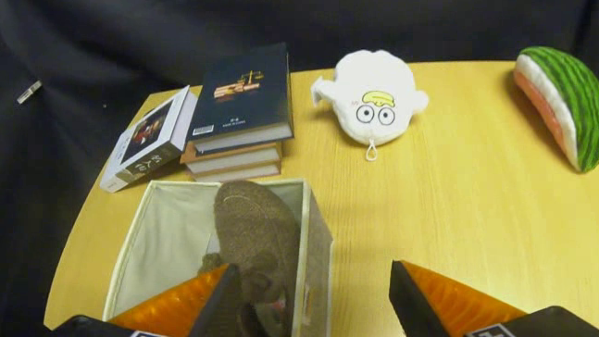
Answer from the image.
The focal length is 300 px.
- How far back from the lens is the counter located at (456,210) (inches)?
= 15.7
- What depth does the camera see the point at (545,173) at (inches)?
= 15.2
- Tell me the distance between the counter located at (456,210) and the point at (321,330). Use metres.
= 0.266
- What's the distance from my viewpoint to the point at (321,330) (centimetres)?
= 29.3
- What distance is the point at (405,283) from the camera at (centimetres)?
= 12.5
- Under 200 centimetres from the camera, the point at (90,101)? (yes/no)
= Yes
